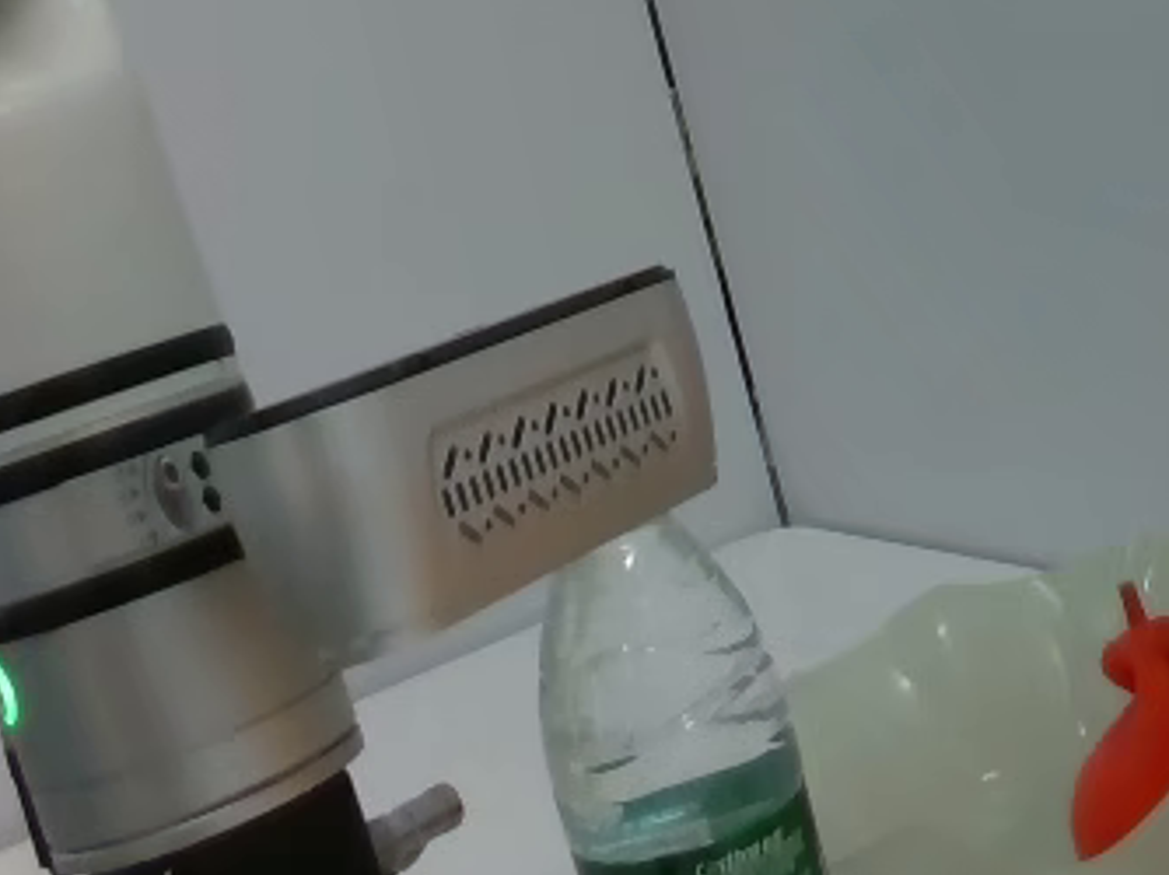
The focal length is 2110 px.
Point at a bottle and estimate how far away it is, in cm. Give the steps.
Location: (691, 761)
Endpoints: (555, 787), (793, 730)
Span in the image = sqrt((793 - 555)^2 + (787 - 730)^2) = 245 px
True span: about 6.0 cm
Distance = focal length * true span / span in the image = 2110 * 6.0 / 245 = 51.7 cm
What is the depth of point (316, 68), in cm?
98.1
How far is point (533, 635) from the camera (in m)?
1.006
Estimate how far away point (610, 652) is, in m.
0.510
